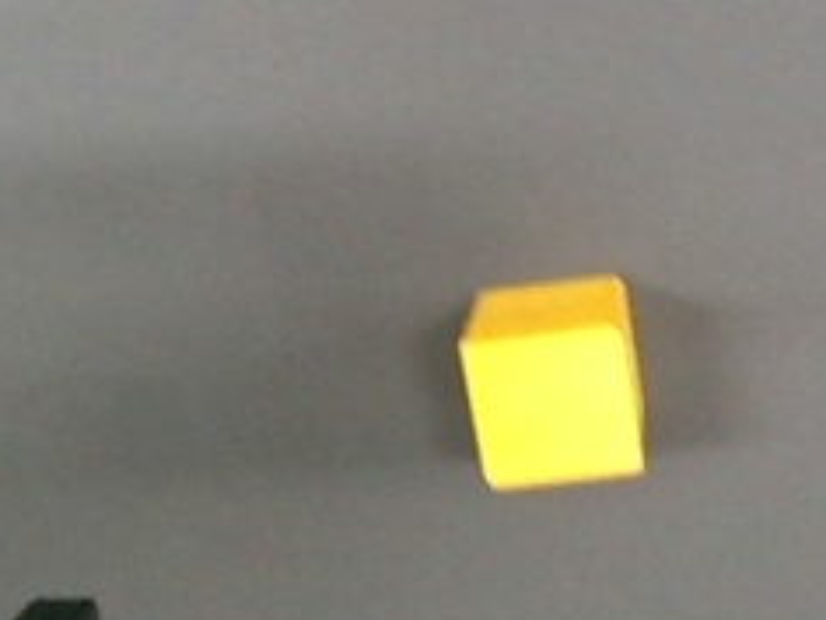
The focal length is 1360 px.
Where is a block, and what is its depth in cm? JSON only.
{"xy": [547, 352], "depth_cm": 41.9}
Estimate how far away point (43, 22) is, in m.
0.454
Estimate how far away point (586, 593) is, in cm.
49.7
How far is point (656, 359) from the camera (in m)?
0.474
